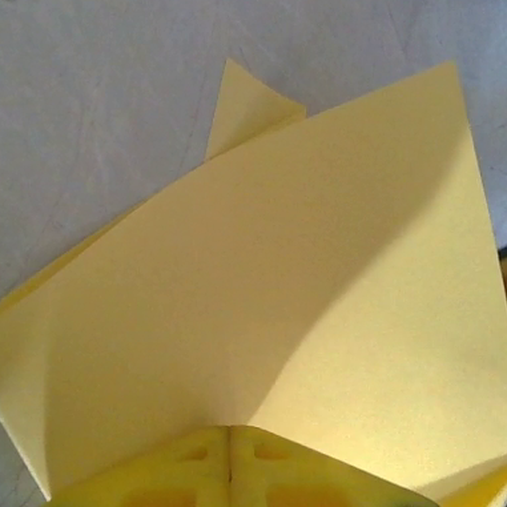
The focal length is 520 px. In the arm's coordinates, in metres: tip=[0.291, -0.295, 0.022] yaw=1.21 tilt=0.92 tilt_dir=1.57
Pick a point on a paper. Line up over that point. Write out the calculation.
Paper: pixel (305, 290)
Going straight down, the gripper lands at: (209, 447)
Offset right in the picture ≈ 0.015 m
Offset up in the picture ≈ 0.028 m
Picture right, in the arm's axes = (cos(yaw), sin(yaw)) = (cos(1.21), sin(1.21)) = (0.353, 0.936)
Picture up, in the arm's axes = (-sin(yaw), cos(yaw)) = (-0.936, 0.353)
Move = offset right × picture right + offset up × picture up = 0.015 × (0.353, 0.936) + 0.028 × (-0.936, 0.353) = (-0.021, 0.024) m
Goal = tip + move = (0.291, -0.295) + (-0.021, 0.024) = (0.270, -0.271) m
Length of the move = √((-0.021)² + 0.024²) = 0.032 m
Lined up before the move (within 0.02 m)? 0.032 ≥ 0.02, so no
